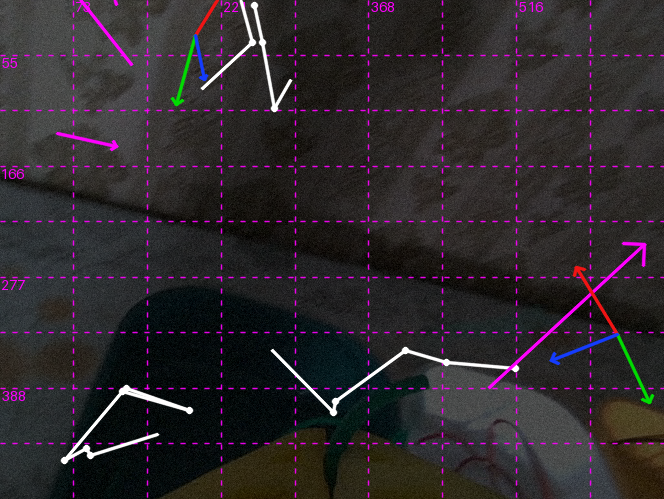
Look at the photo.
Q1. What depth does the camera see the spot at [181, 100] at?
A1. 36 cm.

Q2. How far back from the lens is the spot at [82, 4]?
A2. 31 cm.

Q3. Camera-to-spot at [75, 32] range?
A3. 32 cm.

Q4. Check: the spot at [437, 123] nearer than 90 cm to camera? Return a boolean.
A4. True

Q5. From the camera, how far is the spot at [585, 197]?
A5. 49 cm.

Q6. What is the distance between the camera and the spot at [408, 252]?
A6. 51 cm.

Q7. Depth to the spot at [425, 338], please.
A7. 45 cm.

